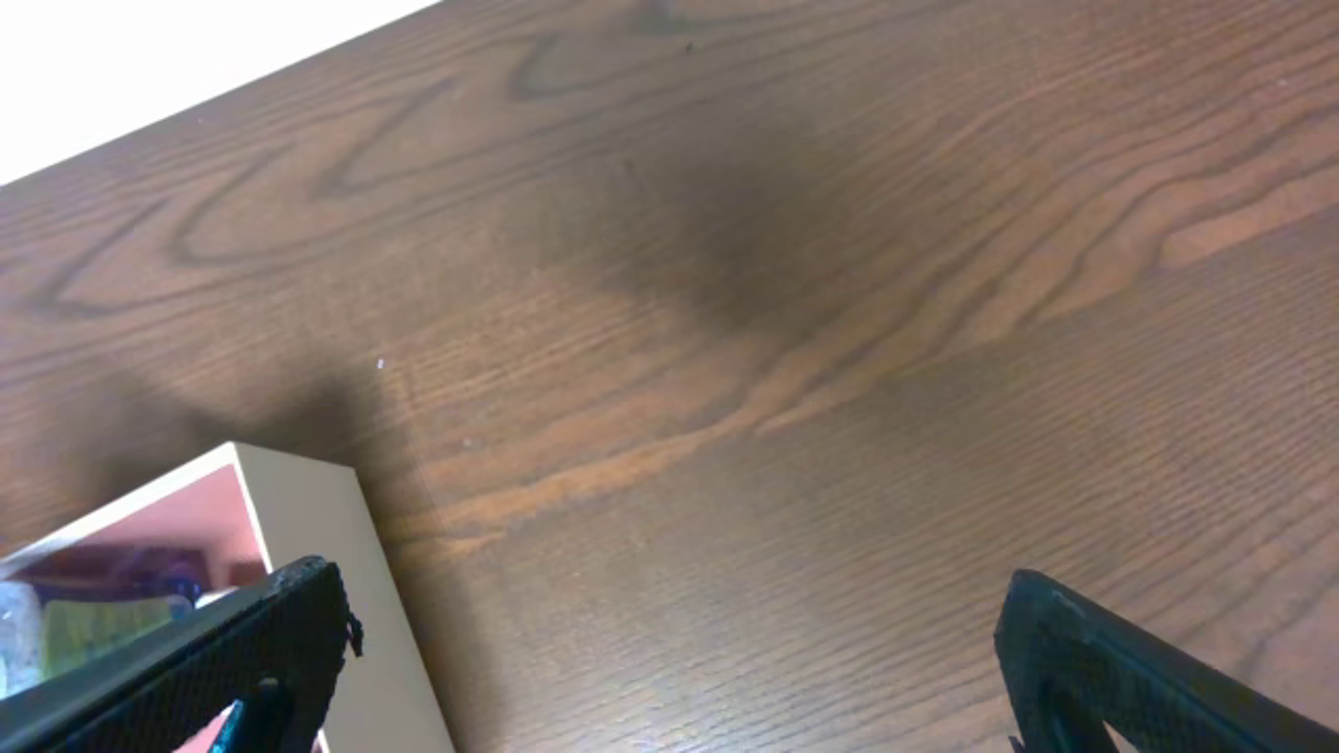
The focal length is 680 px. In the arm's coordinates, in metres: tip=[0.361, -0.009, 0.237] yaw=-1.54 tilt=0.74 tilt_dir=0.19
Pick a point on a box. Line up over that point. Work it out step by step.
Box: pixel (254, 505)
Where the gripper would land: (741, 595)
Error right in the image ≈ -0.193 m
Error up in the image ≈ 0.035 m
Image right, in the arm's axes = (cos(yaw), sin(yaw)) = (cos(-1.54), sin(-1.54)) = (0.031, -1.000)
Image up, in the arm's axes = (-sin(yaw), cos(yaw)) = (1.000, 0.031)
Move = error right × image right + error up × image up = -0.193 × (0.031, -1.000) + 0.035 × (1.000, 0.031) = (0.029, 0.194) m
New position = tip + move = (0.361, -0.009) + (0.029, 0.194) = (0.390, 0.185) m
Distance to move = √(0.029² + 0.194²) = 0.196 m
Lined up before moving (within 0.02 m)? 0.196 ≥ 0.02, so no
